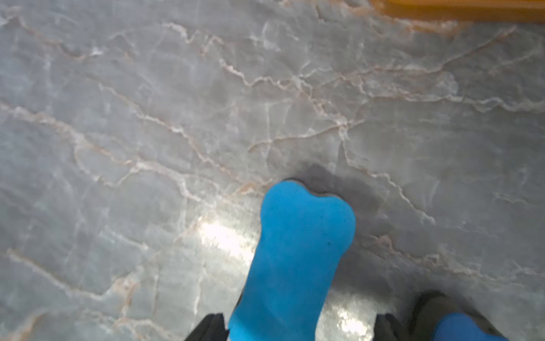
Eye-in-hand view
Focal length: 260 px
How far is the blue eraser at x=297, y=271 from where the picture was taken, in cm?
9.9 cm
How far is the spot at pixel x=442, y=197 from me, looking through this camera, in cm?
10.8 cm
Give me the depth of the spot at pixel x=483, y=94. Measure in cm.
10.3 cm
Please identify which of the spot at pixel x=287, y=3 and the spot at pixel x=97, y=216 is nearest the camera.
the spot at pixel x=287, y=3
